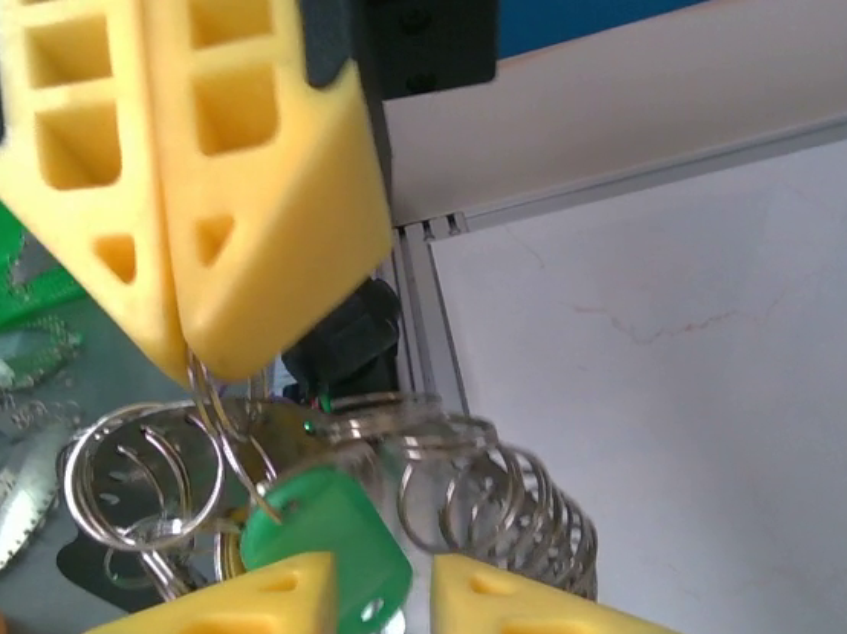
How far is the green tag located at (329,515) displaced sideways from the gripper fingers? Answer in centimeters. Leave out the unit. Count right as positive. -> -1
